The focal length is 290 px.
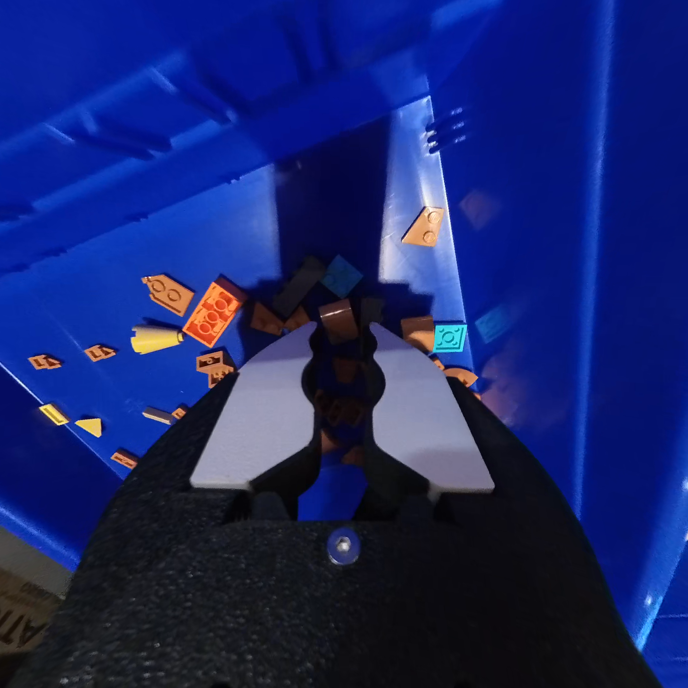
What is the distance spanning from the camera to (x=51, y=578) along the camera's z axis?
11.69 inches

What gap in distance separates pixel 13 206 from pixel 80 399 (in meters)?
0.147

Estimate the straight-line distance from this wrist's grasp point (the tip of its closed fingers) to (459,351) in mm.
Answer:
68

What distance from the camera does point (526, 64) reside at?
2.43 inches

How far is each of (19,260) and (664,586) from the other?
258mm

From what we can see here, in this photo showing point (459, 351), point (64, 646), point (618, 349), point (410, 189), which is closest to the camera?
point (64, 646)

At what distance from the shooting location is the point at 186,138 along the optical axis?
7.5 centimetres

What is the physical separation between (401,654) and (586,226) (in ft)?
0.273

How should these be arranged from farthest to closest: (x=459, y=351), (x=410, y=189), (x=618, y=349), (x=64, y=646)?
(x=459, y=351), (x=410, y=189), (x=618, y=349), (x=64, y=646)

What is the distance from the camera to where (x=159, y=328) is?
149 mm

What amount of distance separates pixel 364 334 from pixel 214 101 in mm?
88

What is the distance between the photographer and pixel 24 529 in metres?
0.164

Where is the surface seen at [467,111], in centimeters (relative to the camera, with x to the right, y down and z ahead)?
(3.8, -7.2, 8.9)

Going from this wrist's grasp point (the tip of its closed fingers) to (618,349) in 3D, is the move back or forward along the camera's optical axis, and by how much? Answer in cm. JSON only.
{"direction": "back", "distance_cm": 8.0}

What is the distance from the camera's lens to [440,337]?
6.06 inches

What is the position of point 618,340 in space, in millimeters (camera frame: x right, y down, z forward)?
(60, -1, 63)

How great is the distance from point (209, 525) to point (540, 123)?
0.356 ft

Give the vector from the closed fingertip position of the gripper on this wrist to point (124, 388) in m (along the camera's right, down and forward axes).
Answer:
(-0.134, 0.035, 0.032)

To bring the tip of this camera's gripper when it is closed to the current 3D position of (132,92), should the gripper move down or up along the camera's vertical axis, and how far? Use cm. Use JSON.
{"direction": "up", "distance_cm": 3.7}

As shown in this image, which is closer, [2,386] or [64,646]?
[64,646]

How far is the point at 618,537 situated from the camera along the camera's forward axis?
86 millimetres

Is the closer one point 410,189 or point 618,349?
point 618,349

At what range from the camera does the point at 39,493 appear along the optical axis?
0.171 meters

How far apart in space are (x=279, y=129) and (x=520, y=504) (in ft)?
0.392

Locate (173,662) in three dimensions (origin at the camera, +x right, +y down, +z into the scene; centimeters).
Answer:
(-2.3, 4.2, 3.8)

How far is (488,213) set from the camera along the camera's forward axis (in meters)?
0.097
